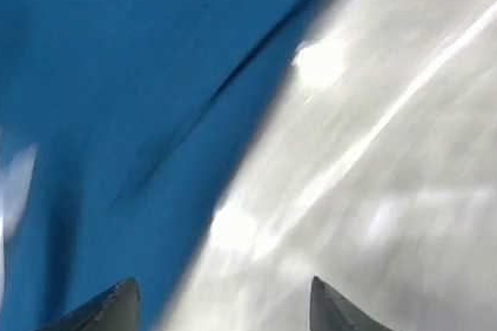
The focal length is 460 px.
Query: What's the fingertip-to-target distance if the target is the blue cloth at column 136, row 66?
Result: 0.112 meters
